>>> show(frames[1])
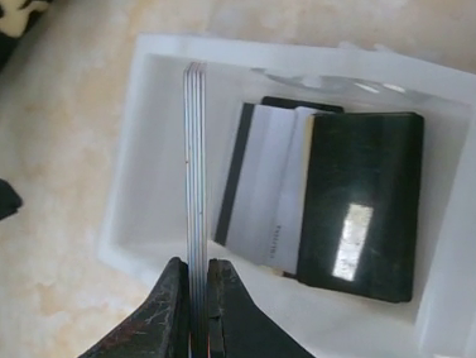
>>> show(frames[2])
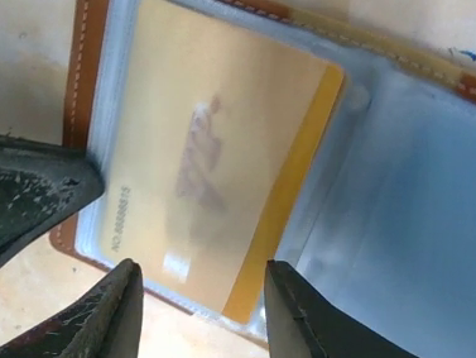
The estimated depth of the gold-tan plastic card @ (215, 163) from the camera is 14.7 centimetres.
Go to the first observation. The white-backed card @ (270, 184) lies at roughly 29.7 centimetres from the camera.
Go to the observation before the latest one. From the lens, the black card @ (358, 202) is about 26.0 centimetres away.
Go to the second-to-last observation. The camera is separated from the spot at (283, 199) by 28.9 centimetres.
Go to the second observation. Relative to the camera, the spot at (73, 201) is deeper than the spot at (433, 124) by 3.9 centimetres.
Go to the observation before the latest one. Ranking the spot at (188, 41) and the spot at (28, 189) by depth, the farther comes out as the spot at (28, 189).
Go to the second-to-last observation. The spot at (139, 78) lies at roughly 27.3 centimetres from the camera.
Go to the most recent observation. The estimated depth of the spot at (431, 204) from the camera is 12.8 centimetres.
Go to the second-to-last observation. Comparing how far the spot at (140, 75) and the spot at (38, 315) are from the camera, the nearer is the spot at (140, 75).
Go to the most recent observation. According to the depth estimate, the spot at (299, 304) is 10.7 centimetres from the camera.
